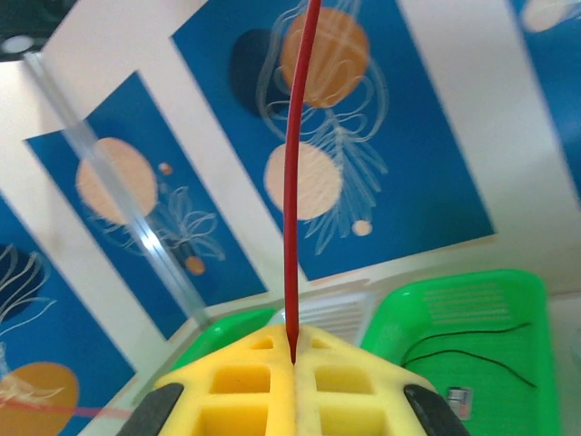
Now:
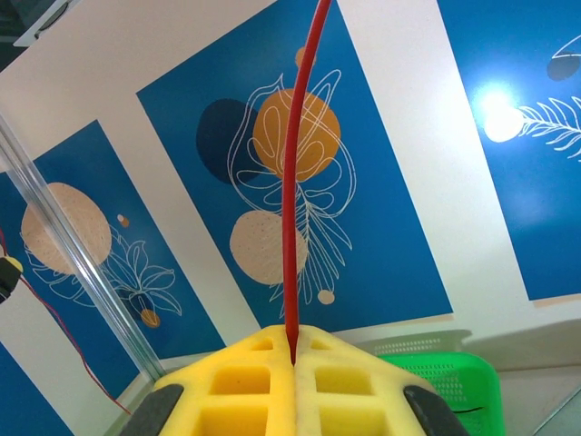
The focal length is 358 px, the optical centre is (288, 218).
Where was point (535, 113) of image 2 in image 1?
out of view
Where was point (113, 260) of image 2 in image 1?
[159, 209]
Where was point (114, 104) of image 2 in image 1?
[151, 50]
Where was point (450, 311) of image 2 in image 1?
[494, 232]
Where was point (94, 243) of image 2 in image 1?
[142, 194]
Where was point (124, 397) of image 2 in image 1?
[175, 339]
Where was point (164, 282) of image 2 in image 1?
[206, 227]
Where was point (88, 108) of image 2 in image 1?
[128, 59]
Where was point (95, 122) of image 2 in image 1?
[136, 72]
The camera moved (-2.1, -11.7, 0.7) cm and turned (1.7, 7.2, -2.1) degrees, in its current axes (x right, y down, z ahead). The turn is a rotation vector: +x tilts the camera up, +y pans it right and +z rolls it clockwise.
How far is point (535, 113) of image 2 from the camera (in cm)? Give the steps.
In image 1: out of view, so can't triangulate
Depth by eye ≈ 49.9 cm
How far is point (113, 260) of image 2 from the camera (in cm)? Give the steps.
In image 1: (159, 209)
Lens distortion: small
With the camera's turn undone = (159, 209) rotated by (-1.7, -7.2, 2.1) degrees = (106, 214)
Shift in y = 214 - 260 = -46 px
Pixels from centre = 214 - 218 = -4 px
Depth = (focal length × move down - pixels from centre × move ahead) / shift = (358 × (-11.7) - (-4) × 0.7) / (-46) = (-4188.6 - (-2.8)) / (-46) = -4185.8 / (-46) = 91.0 cm
